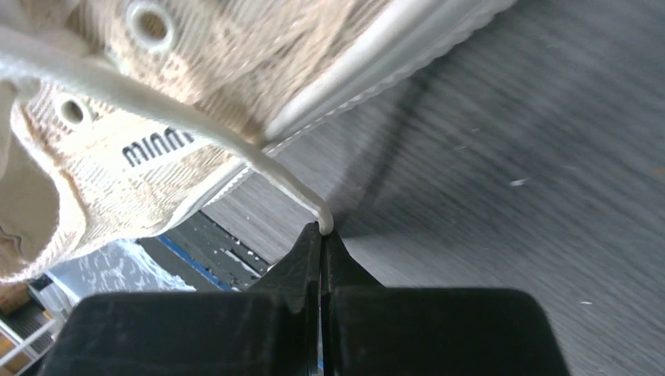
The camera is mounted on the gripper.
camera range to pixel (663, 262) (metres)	0.09
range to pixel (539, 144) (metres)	0.09
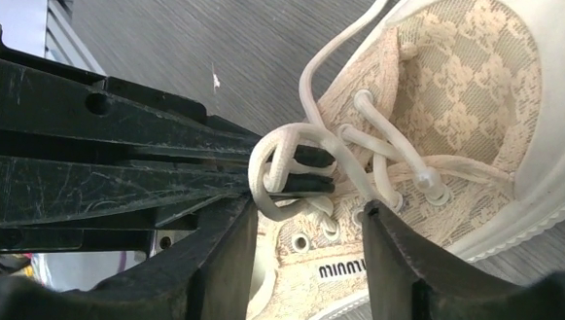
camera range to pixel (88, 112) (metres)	0.14
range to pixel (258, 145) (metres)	0.14
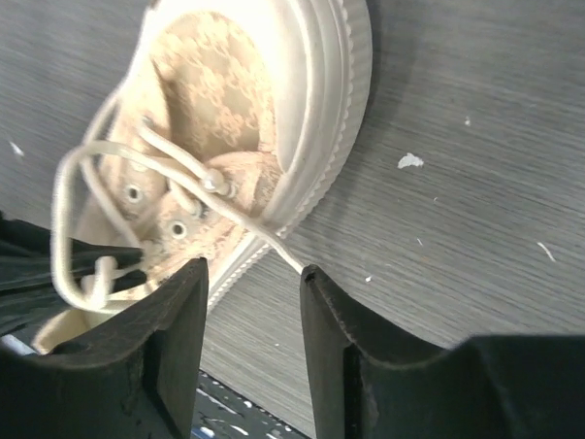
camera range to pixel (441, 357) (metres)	0.04
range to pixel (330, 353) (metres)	0.09
